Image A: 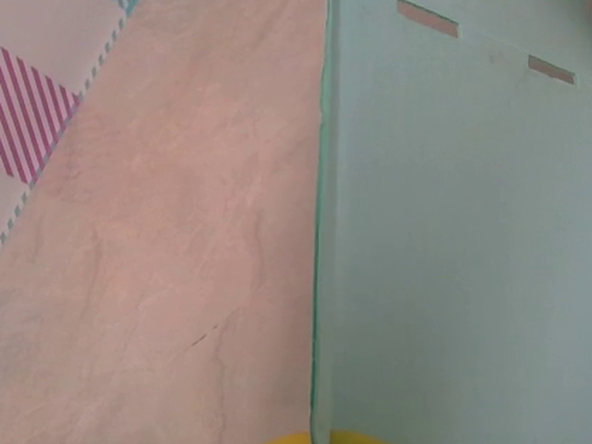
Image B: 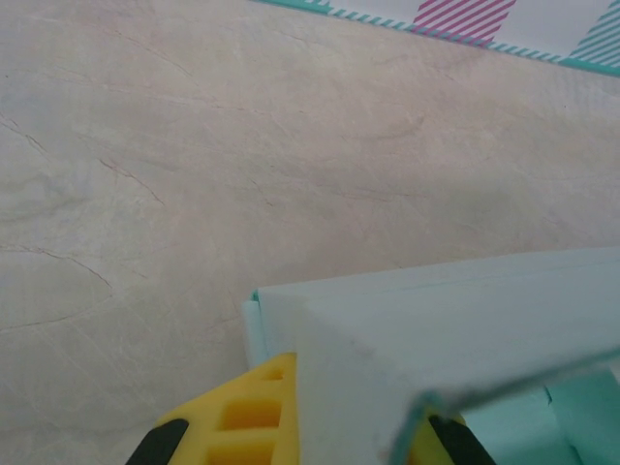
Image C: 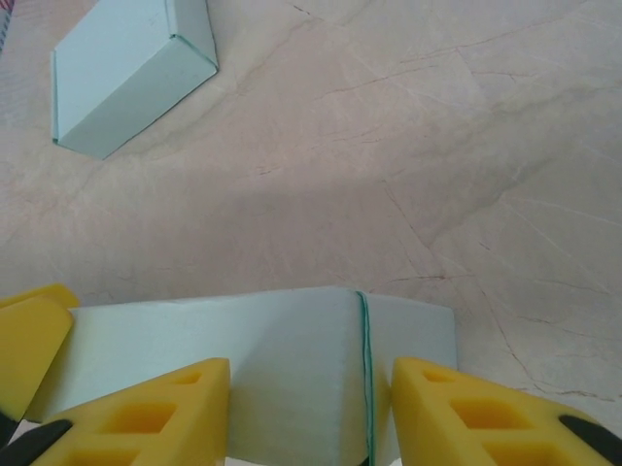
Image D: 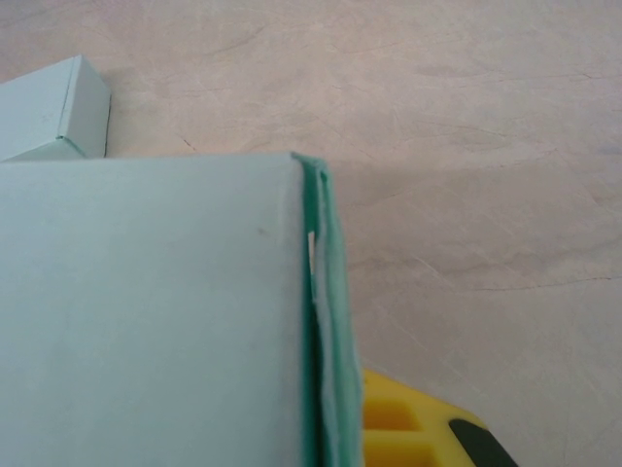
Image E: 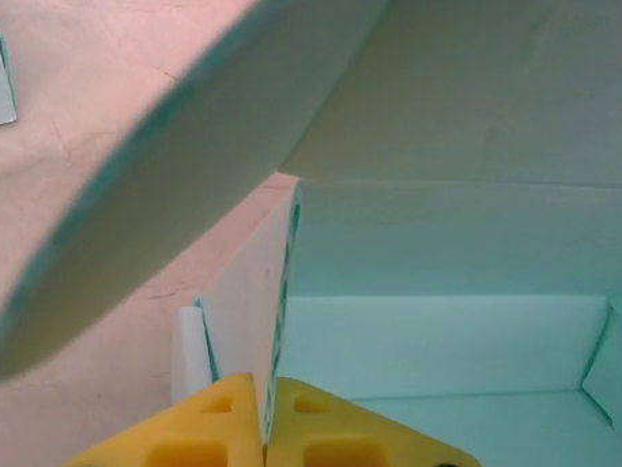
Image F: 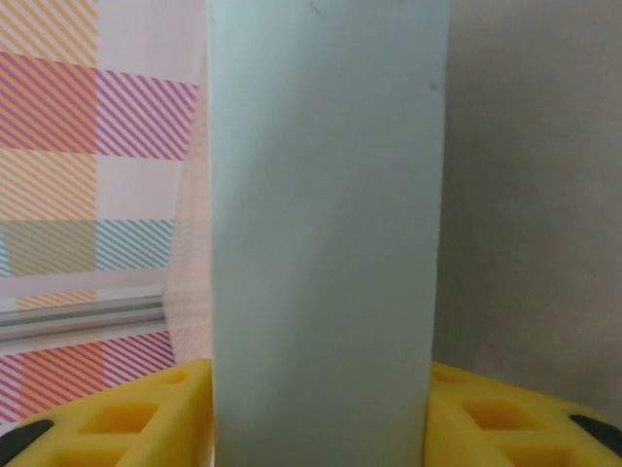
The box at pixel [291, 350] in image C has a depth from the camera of 3.5 inches.
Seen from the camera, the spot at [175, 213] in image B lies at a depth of 8.5 inches.
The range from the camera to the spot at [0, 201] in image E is 7.4 inches.
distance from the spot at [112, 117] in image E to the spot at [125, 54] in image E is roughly 1.7 inches
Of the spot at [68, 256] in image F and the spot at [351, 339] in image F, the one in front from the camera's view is the spot at [351, 339] in image F.
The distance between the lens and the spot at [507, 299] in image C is 6.4 inches.
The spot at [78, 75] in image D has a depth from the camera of 12.0 inches.
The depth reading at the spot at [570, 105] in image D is 9.0 inches.
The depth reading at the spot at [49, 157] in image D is 10.8 inches.
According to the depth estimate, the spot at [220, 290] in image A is 10.8 inches from the camera.
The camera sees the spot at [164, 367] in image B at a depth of 6.9 inches.
